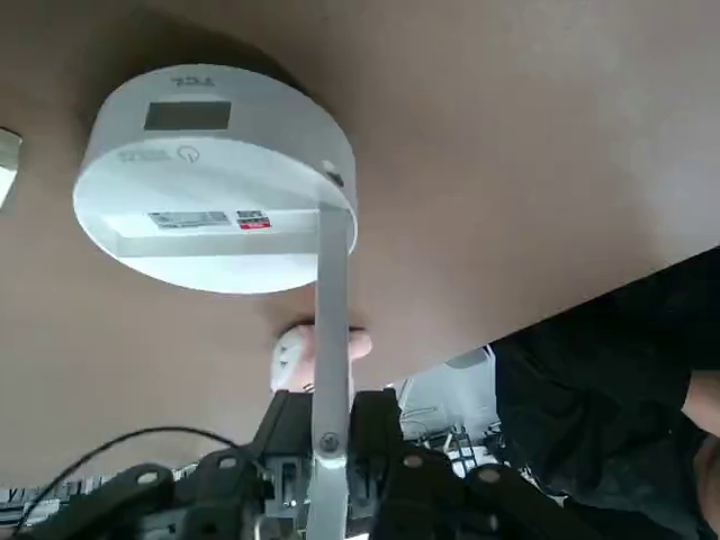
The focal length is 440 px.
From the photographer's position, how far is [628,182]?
29.7cm

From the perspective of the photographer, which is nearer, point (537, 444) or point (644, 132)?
point (644, 132)

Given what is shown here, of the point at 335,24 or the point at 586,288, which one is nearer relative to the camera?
the point at 335,24

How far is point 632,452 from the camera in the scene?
1.966 ft

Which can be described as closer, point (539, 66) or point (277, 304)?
point (539, 66)

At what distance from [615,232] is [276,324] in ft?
0.971

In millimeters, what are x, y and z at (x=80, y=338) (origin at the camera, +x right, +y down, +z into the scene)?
(-218, 49, 332)

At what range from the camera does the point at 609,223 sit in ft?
1.118

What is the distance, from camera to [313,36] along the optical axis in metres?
0.167

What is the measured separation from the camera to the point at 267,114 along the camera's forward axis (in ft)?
0.492

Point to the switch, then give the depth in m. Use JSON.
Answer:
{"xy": [190, 155], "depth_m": 0.145}

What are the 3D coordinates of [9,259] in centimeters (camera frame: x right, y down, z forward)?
(-19.8, -0.9, 24.1)

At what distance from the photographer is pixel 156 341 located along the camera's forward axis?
363 mm

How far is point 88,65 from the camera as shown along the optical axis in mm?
159

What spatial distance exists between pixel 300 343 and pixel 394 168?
18.4 cm

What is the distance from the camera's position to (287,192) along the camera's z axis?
0.164m

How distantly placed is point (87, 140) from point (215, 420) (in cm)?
50.0

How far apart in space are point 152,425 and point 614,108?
607mm
